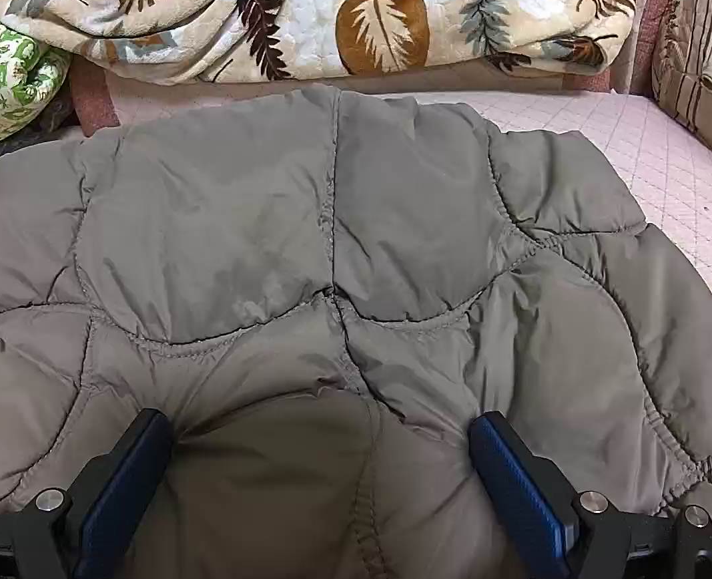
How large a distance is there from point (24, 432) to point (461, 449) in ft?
0.421

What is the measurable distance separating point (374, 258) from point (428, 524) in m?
0.076

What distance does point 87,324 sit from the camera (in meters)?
0.108

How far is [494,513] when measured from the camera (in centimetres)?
9.0

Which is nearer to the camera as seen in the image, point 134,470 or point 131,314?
point 134,470

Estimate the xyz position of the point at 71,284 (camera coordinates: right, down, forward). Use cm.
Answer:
(-9.3, -0.2, 11.1)

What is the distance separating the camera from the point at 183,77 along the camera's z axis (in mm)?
422

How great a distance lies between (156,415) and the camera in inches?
3.73

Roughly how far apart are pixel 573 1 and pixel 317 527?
0.579 metres

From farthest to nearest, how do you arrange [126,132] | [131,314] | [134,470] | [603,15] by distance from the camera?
[603,15], [126,132], [131,314], [134,470]

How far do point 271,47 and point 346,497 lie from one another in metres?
0.477

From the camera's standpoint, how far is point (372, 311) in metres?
0.120

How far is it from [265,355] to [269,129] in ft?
0.258

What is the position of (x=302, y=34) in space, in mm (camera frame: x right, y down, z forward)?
(-56, -296, 406)

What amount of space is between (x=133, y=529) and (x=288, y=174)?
0.366 ft

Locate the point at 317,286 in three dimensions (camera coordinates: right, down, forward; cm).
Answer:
(-1.1, -0.1, 11.9)

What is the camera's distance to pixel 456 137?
14.4 cm

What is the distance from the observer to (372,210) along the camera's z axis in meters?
0.127

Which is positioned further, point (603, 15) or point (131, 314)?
point (603, 15)

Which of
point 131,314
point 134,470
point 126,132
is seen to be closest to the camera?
point 134,470

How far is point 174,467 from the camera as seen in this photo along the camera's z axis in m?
0.095

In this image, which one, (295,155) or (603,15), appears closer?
(295,155)

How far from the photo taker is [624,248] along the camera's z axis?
121 mm
